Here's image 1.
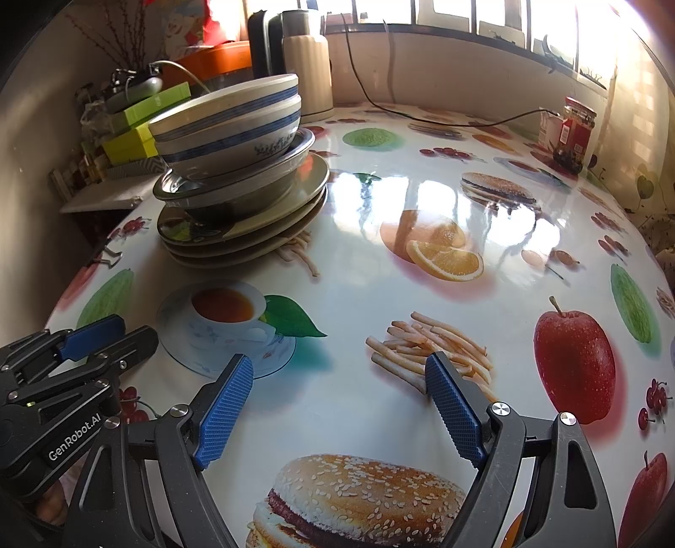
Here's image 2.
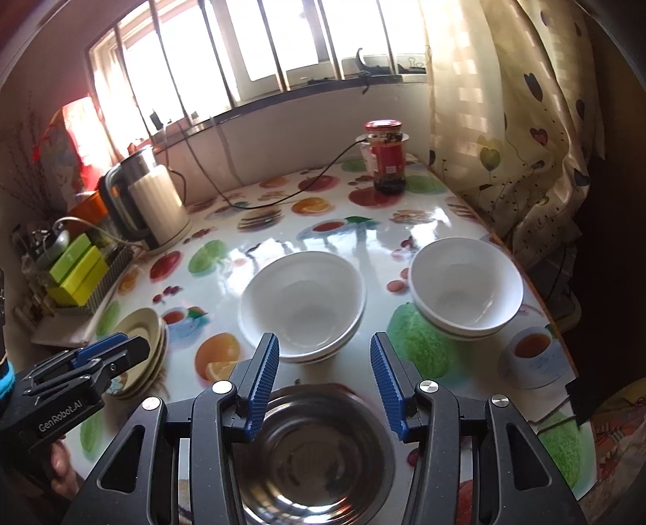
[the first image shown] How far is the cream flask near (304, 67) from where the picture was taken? ~12.7 inches.
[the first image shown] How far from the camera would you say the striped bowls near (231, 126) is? ~4.5 inches.
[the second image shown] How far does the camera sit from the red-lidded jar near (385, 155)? ~15.3 inches.
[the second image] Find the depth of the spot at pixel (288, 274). ~9.4 inches.
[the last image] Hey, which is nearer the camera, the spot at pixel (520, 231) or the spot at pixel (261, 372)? The spot at pixel (261, 372).
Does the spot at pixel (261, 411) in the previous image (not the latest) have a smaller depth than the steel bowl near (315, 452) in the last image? Yep.
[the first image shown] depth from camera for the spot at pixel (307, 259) ~6.8 inches.
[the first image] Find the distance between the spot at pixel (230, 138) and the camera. ~4.7 inches.
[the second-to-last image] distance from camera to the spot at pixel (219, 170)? ~5.3 inches.
